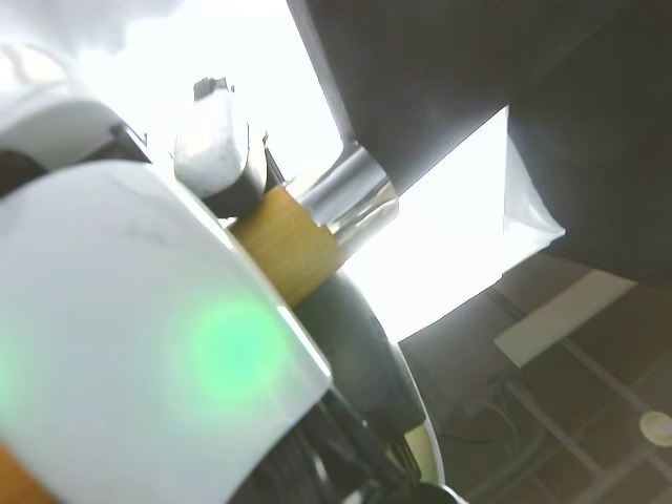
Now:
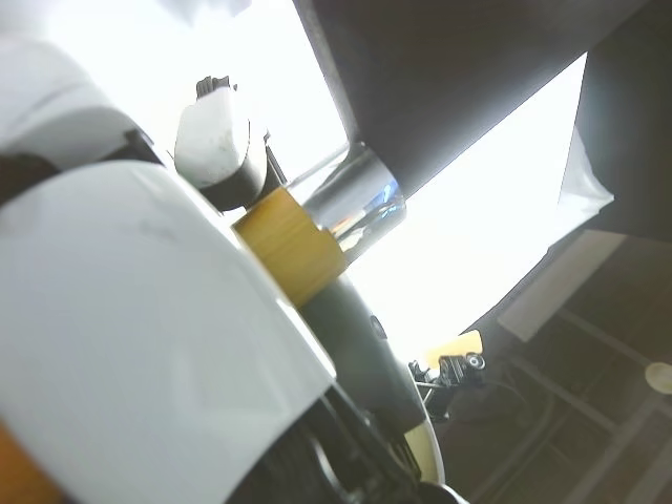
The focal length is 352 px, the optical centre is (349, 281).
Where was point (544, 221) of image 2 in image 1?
[489, 245]
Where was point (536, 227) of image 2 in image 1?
[479, 251]
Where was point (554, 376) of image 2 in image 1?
[547, 407]
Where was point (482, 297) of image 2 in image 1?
[423, 311]
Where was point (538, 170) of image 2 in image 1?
[471, 196]
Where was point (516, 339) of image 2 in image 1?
[511, 363]
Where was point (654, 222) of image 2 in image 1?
[624, 262]
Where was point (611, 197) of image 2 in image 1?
[562, 231]
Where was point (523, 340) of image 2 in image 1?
[517, 365]
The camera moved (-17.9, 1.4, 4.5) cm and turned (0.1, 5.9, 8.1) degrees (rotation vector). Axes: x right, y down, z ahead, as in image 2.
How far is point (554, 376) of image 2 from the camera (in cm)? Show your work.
Match in image 1: (547, 407)
Lens distortion: small
With the camera's turn undone = (547, 407) rotated by (-0.1, -5.9, -8.1) degrees = (517, 376)
Parallax in x = 517 − 554 = -37 px
Pixels from centre = 517 − 349 = 168 px
Depth = (focal length × move right − pixels from centre × move ahead) / parallax = (352 × (-17.9) − 168 × 4.5) / (-37) = (-6300.8 − 756) / (-37) = -7056.8 / (-37) = 190.7 cm
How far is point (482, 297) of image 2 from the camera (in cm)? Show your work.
Match in image 1: (423, 311)
Lens distortion: small
With the camera's turn undone = (423, 311) rotated by (-0.1, -5.9, -8.1) degrees = (389, 303)
Parallax in x = 389 − 482 = -93 px
Pixels from centre = 389 − 349 = 40 px
Depth = (focal length × move right − pixels from centre × move ahead) / parallax = (352 × (-17.9) − 40 × 4.5) / (-93) = (-6300.8 − 180) / (-93) = -6480.8 / (-93) = 69.7 cm
